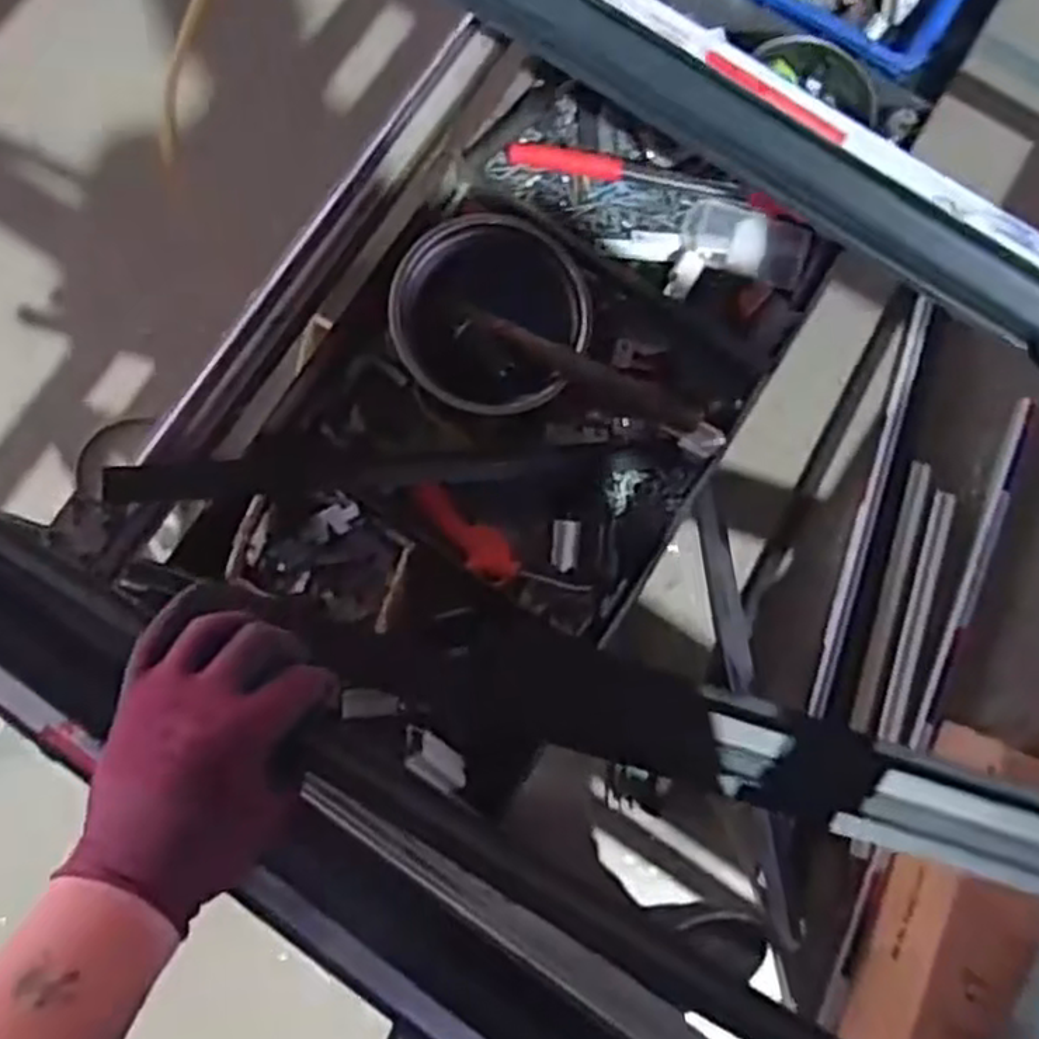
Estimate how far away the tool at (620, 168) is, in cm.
108.0
